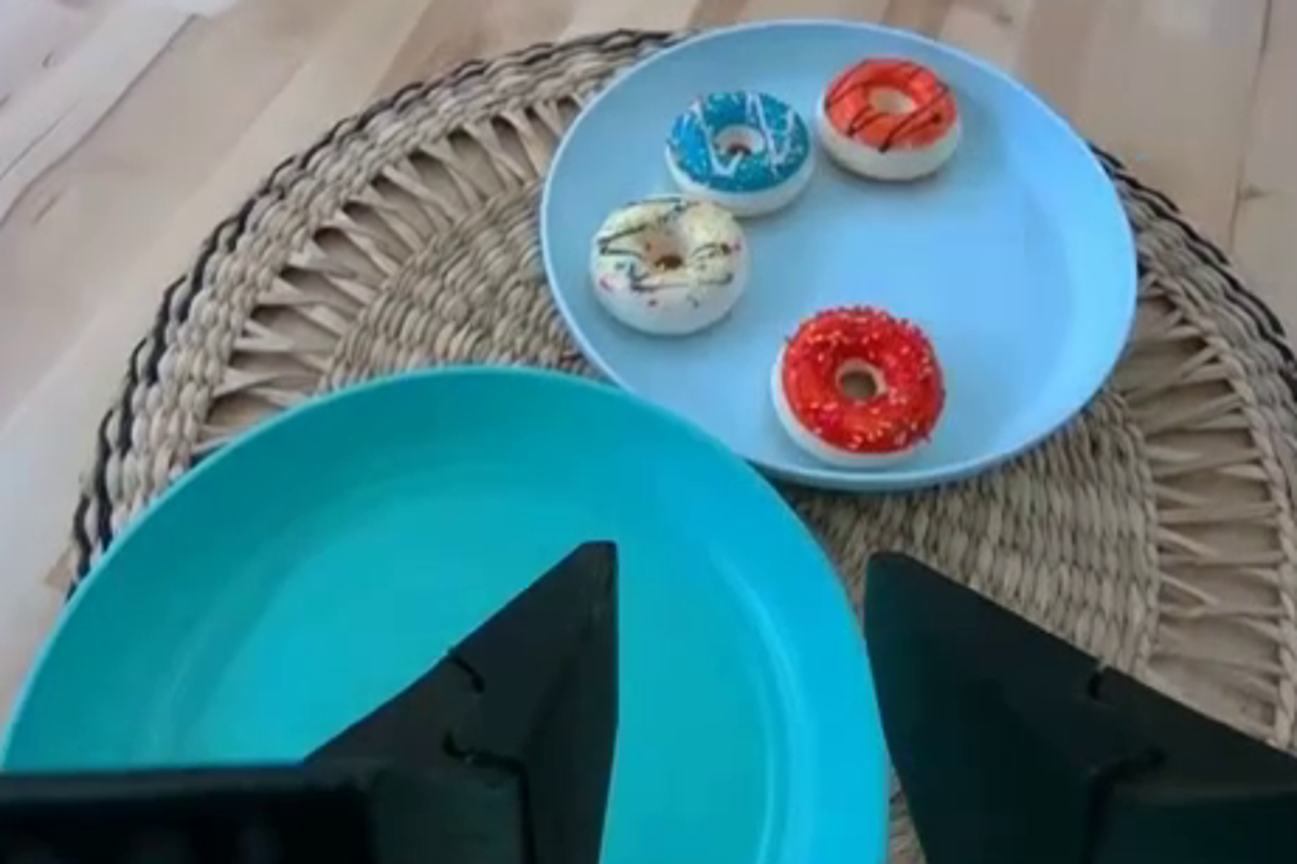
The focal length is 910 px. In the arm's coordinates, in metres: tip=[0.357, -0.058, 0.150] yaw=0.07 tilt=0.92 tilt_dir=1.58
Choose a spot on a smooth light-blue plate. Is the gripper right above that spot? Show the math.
Smooth light-blue plate: pixel (1031, 251)
Spot straight below the gripper: (670, 800)
Gap right in the picture ≈ 0.122 m
Gap up in the picture ≈ 0.173 m
Picture right, in the arm's axes = (cos(yaw), sin(yaw)) = (cos(0.07), sin(0.07)) = (0.998, 0.070)
Picture up, in the arm's axes = (-sin(yaw), cos(yaw)) = (-0.070, 0.998)
Move = gap right × picture right + gap up × picture up = 0.122 × (0.998, 0.070) + 0.173 × (-0.070, 0.998) = (0.110, 0.181) m
New position = tip + move = (0.357, -0.058) + (0.110, 0.181) = (0.467, 0.123) m
Length of the move = √(0.110² + 0.181²) = 0.212 m
Lined up (within 0.02 m)? 0.212 ≥ 0.02, so no
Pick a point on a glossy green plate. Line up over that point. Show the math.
Glossy green plate: pixel (330, 589)
Spot straight below the gripper: (670, 800)
Gap right in the picture ≈ -0.092 m
Gap up in the picture ≈ 0.052 m
Picture right, in the arm's axes = (cos(yaw), sin(yaw)) = (cos(0.07), sin(0.07)) = (0.998, 0.070)
Picture up, in the arm's axes = (-sin(yaw), cos(yaw)) = (-0.070, 0.998)
Move = gap right × picture right + gap up × picture up = -0.092 × (0.998, 0.070) + 0.052 × (-0.070, 0.998) = (-0.095, 0.045) m
New position = tip + move = (0.357, -0.058) + (-0.095, 0.045) = (0.262, -0.013) m
Length of the move = √((-0.095)² + 0.045²) = 0.105 m
Lined up before moving (within 0.02 m)? 0.105 ≥ 0.02, so no
